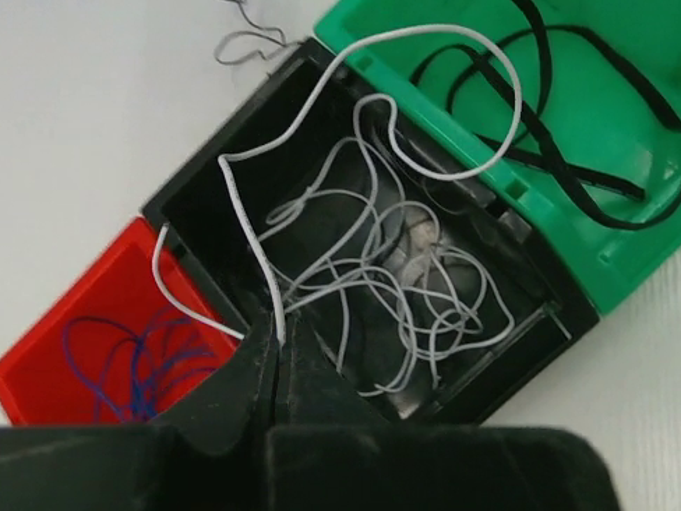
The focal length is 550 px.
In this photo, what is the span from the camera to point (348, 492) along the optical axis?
0.03 m

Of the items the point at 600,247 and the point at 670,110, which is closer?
the point at 600,247

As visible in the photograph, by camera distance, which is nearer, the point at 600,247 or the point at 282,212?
the point at 600,247

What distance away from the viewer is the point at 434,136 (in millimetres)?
231

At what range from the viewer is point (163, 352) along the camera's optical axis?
30.9 cm

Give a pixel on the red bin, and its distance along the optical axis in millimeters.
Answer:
[94, 320], 279 millimeters

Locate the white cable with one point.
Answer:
[366,265]

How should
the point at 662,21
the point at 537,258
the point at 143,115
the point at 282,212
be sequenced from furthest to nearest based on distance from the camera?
1. the point at 143,115
2. the point at 282,212
3. the point at 662,21
4. the point at 537,258

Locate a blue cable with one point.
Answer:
[136,362]

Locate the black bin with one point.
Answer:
[191, 194]

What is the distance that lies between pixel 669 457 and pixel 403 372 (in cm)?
12.0

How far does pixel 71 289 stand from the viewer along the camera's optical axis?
0.884 ft

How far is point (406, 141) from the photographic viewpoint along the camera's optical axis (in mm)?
240

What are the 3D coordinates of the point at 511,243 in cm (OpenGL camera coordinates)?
(6.9, 0.5, -22.6)

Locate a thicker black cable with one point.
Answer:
(532, 6)

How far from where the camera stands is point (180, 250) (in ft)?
0.86

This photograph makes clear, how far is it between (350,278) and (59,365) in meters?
0.16

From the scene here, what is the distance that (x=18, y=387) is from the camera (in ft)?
0.88

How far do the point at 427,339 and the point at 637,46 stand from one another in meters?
0.18

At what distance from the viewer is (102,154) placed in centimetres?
38.0

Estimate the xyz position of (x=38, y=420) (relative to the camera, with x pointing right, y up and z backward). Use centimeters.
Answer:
(-15.3, -8.4, -26.5)

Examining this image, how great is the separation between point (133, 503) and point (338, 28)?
0.833 ft
